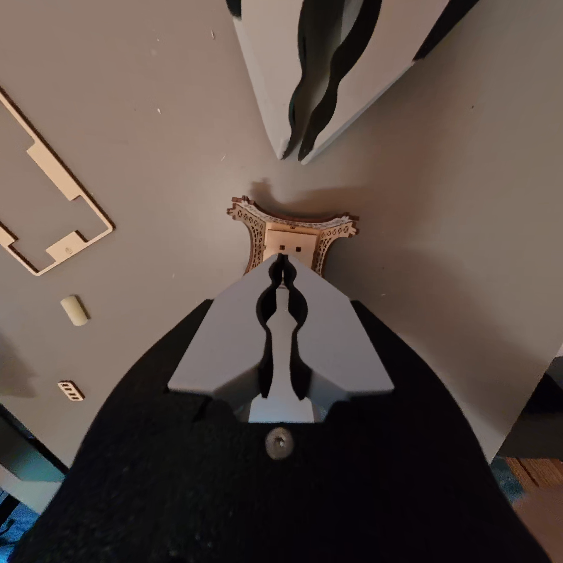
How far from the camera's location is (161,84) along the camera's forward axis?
12.7cm

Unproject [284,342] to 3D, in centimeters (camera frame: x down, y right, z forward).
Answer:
(5.4, 0.3, 20.9)

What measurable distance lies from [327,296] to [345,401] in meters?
0.045

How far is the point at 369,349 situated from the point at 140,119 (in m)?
0.170

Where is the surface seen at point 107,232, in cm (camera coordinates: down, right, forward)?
(-3.4, -12.3, 16.7)

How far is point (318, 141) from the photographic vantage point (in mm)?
113

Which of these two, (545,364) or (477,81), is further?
(545,364)

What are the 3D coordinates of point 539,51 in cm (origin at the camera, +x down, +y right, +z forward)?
(-10.8, 12.1, 11.1)

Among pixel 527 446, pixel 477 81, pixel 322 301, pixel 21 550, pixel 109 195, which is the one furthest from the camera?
pixel 527 446

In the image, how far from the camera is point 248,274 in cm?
11.3

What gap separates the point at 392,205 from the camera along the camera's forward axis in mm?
149

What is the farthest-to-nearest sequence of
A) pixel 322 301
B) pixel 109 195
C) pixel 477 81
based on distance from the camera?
pixel 109 195
pixel 477 81
pixel 322 301

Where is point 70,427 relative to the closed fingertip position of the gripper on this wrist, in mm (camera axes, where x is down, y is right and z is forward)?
(201, -269, 149)

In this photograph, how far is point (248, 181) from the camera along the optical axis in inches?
5.82

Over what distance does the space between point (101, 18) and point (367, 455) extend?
0.208 metres

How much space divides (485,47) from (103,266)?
0.872 feet

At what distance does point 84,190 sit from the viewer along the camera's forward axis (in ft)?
0.515

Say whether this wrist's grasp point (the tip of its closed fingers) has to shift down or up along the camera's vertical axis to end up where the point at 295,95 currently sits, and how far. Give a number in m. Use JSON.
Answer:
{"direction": "up", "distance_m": 0.064}

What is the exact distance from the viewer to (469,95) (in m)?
0.120

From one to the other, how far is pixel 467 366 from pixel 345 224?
0.182m

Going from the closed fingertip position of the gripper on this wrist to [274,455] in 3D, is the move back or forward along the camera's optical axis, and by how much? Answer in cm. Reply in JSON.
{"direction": "back", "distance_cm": 10.3}

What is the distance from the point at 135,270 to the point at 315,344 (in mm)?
168

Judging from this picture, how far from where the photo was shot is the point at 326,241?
0.149m

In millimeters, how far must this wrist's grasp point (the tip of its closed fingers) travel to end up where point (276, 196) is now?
40

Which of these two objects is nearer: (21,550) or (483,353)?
(21,550)

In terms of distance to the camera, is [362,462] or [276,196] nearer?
[362,462]

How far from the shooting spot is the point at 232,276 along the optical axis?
18.1 centimetres
